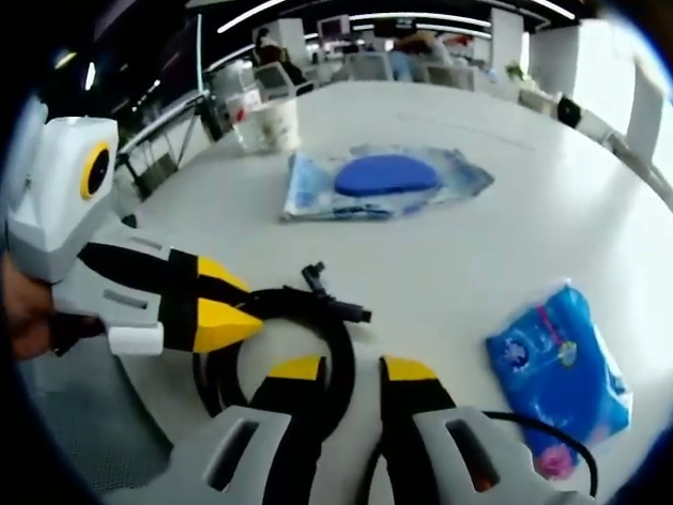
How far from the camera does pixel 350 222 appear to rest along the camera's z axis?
203 mm

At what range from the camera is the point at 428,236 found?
0.178 m

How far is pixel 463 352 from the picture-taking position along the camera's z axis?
4.53 inches

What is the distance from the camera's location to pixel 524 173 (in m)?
0.226

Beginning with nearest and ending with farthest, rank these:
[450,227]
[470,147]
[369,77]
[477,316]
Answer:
[477,316] → [450,227] → [470,147] → [369,77]

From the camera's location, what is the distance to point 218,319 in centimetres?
10.8

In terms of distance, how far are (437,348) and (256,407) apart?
0.358 ft

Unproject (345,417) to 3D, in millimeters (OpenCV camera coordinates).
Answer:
(4, 94, 104)

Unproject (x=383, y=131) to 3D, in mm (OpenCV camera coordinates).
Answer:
(78, -208, 342)

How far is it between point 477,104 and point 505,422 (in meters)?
0.768

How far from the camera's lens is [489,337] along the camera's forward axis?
0.116 m

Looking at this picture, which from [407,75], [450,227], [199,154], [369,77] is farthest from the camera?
[369,77]

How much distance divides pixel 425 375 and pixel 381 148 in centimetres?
26.4

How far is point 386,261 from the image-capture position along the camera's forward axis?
0.556ft

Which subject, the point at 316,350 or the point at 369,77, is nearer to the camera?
the point at 316,350

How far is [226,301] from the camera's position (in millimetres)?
141

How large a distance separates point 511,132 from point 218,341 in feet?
1.937

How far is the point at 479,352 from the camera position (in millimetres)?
112

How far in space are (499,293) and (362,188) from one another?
156 mm

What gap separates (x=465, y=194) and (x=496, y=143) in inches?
8.76

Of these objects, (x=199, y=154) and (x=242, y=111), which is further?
(x=199, y=154)

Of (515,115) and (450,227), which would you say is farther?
(515,115)

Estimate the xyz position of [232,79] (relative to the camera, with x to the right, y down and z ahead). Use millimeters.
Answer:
(-180, -292, 270)
